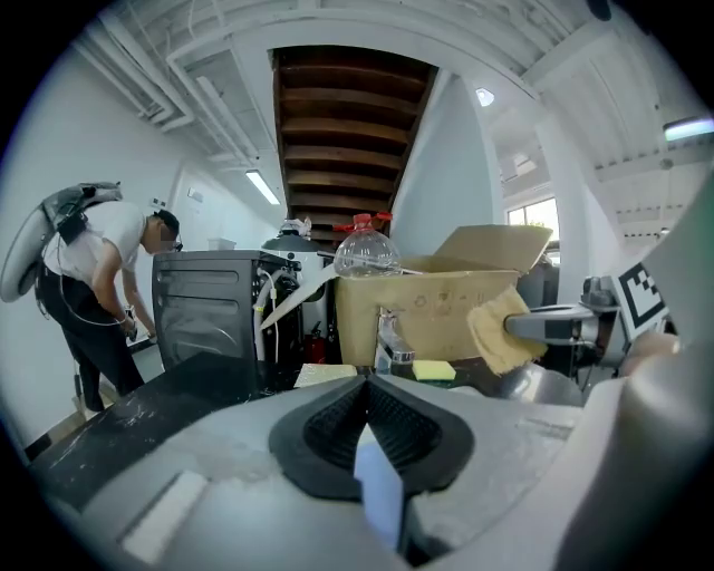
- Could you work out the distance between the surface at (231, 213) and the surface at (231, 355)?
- It's about 3.042 metres.
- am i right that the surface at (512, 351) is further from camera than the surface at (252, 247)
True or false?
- False.
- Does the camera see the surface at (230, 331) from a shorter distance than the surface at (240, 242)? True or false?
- True.
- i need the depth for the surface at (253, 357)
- Depth: 0.494 metres.
